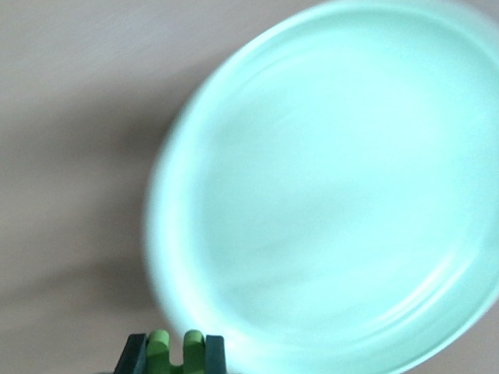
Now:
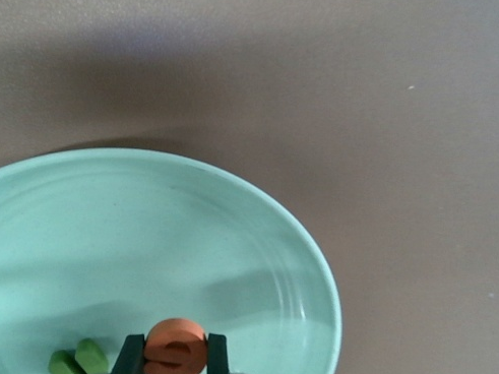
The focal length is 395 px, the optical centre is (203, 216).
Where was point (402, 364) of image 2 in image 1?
out of view
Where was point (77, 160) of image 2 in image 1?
[336, 12]
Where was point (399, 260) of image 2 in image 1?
out of view
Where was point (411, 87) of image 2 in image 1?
out of view
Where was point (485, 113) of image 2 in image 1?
out of view
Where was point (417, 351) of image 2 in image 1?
out of view
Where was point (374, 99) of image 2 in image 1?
out of view
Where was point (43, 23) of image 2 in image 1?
out of view
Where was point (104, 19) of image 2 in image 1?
out of view
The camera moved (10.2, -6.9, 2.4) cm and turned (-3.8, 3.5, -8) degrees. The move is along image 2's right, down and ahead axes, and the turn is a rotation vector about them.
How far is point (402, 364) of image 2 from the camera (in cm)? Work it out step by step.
Match in image 1: out of view, so can't triangulate
Depth ≈ 23.0 cm
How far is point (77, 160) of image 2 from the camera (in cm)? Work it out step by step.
Match in image 1: (336, 12)
Lens distortion: small
Corrected for the turn = (336, 12) rotated by (3.8, -3.5, 8) degrees = (343, 2)
Disparity in x = 343 − 77 = 266 px
Pixels from centre = 343 − 203 = 140 px
Depth = (focal length × move right − pixels from centre × move ahead) / disparity = (395 × 10.2 − 140 × 2.4) / 266 = (4029 − 336) / 266 = 3693 / 266 = 13.9 cm
